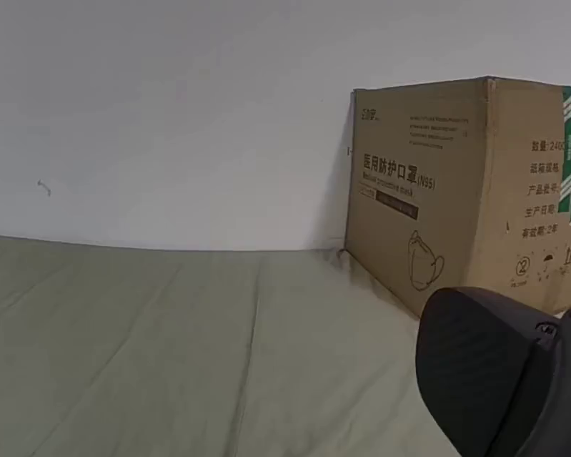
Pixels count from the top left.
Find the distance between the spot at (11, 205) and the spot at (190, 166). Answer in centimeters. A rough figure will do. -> 56cm
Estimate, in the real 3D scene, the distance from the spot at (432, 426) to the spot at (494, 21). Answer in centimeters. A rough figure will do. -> 135cm
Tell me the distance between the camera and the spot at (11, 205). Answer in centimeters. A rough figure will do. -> 103cm
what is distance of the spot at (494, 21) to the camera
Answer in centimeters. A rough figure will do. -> 126cm
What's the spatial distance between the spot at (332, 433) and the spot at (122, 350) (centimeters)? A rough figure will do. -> 36cm
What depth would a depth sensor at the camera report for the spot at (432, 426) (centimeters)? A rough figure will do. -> 54cm
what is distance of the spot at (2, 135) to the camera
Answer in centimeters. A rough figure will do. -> 96cm
